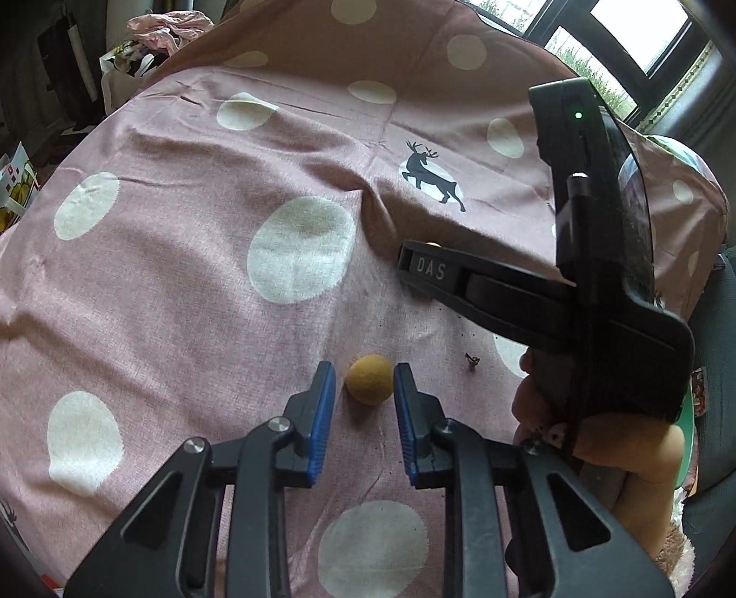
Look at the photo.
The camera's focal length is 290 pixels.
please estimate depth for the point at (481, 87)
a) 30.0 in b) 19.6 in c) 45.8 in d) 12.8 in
d

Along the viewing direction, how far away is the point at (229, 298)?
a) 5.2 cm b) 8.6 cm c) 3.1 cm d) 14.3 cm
d

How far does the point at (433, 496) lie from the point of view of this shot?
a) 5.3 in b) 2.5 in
a

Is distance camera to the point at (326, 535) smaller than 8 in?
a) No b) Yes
b

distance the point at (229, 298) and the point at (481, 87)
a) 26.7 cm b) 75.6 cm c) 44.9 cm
c

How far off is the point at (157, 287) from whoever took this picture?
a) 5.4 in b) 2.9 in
a

